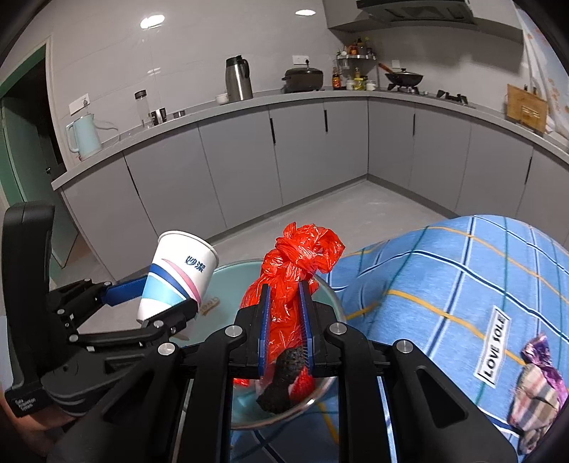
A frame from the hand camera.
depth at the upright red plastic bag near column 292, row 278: 12.2 centimetres
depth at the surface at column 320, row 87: 132.2 centimetres
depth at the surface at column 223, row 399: 4.5 centimetres
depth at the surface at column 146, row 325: 11.5 centimetres
